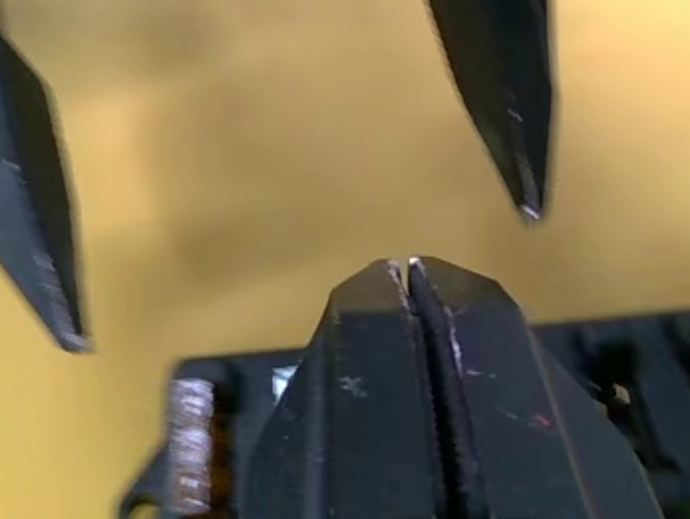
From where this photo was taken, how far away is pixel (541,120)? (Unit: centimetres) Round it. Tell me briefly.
Looking through the camera, pixel (541,120) is about 12 cm away.
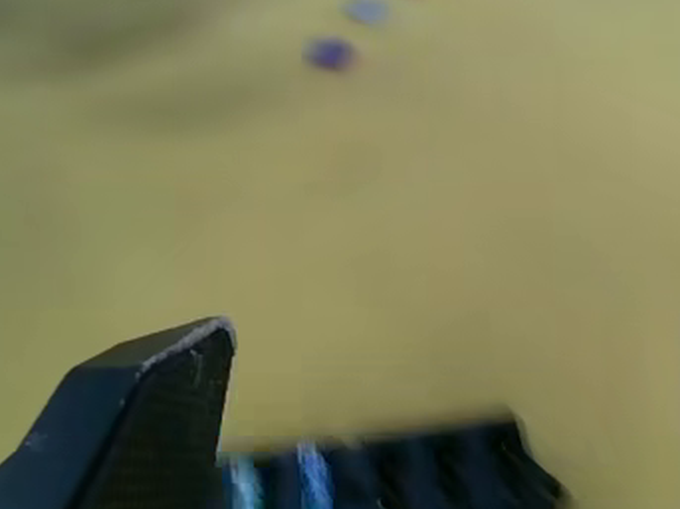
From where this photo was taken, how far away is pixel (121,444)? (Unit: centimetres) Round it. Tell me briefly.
Looking through the camera, pixel (121,444) is about 7 cm away.
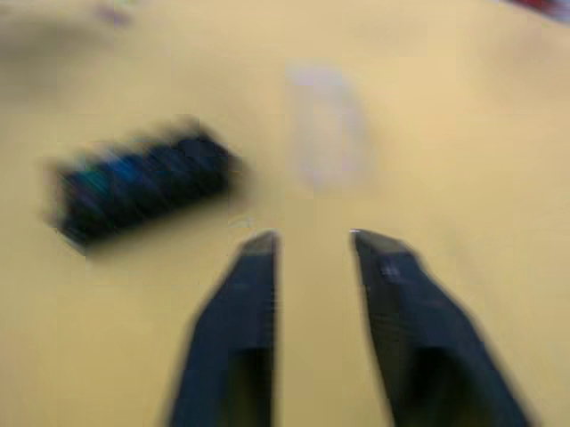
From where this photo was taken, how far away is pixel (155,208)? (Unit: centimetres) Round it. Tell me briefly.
Looking through the camera, pixel (155,208) is about 19 cm away.
